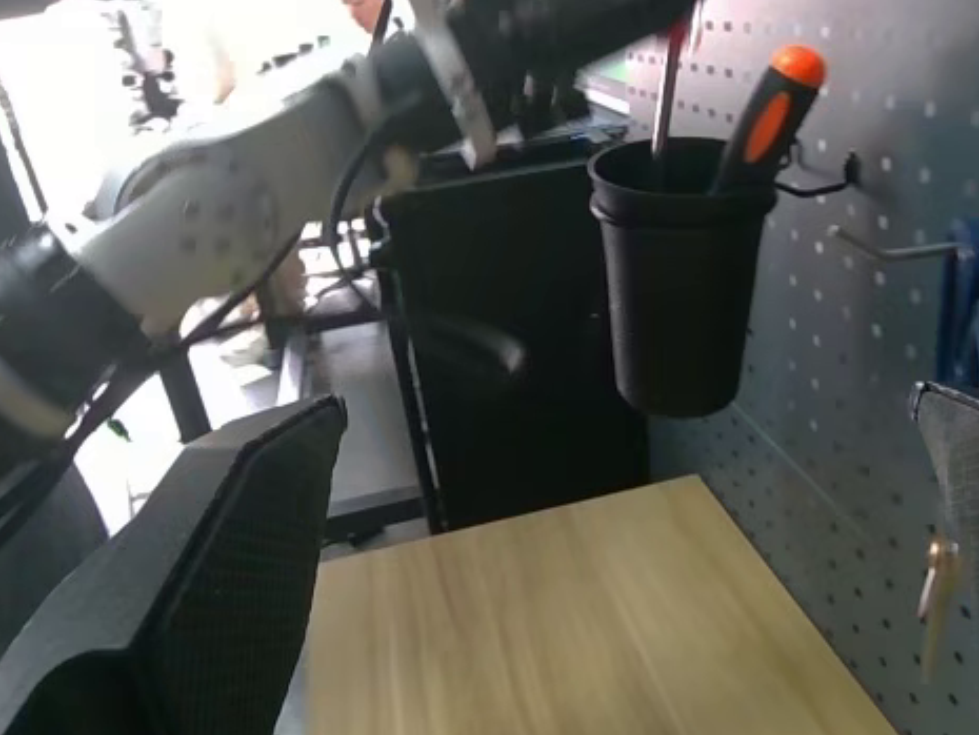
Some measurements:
(1) What is the maximum extent of the red-handled screwdriver, in cm?
Solution: about 5.8 centimeters
(2) How far does the camera sit from the red-handled screwdriver, in cm?
Solution: about 32.2 centimeters
(3) How wide does the red-handled screwdriver measure, in cm?
Solution: about 2.3 centimeters
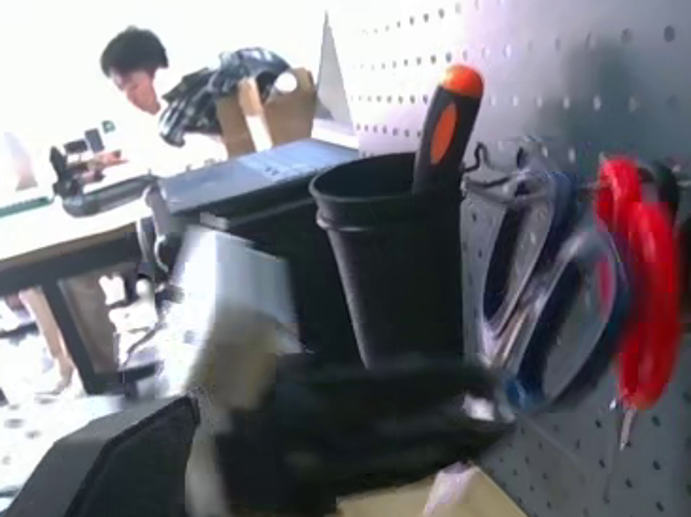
(4) How far does the camera sit from the red-handled screwdriver seen at x=454, y=108, in cm?
Solution: about 36.1 centimeters
